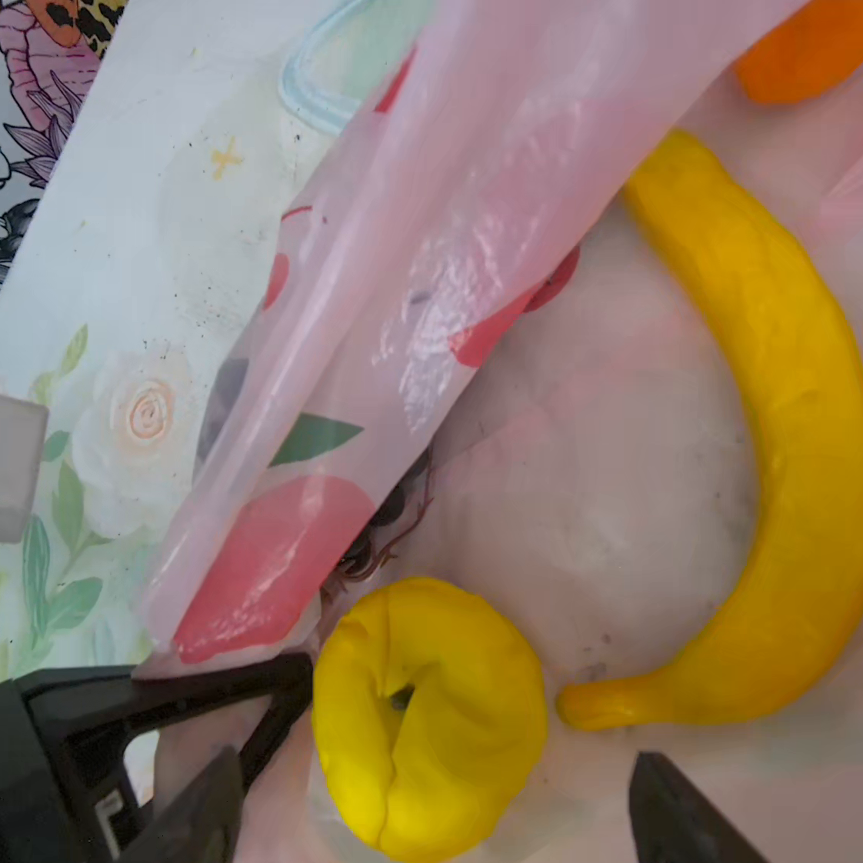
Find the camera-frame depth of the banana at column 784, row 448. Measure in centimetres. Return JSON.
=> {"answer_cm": 13.2}
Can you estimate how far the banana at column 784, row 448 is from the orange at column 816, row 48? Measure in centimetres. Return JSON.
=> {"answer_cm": 10.8}
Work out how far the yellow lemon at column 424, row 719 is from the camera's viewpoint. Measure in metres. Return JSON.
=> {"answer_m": 0.137}
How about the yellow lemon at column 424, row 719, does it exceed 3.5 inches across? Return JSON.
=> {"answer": false}
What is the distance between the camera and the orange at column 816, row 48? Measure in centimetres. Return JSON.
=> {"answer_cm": 14.5}
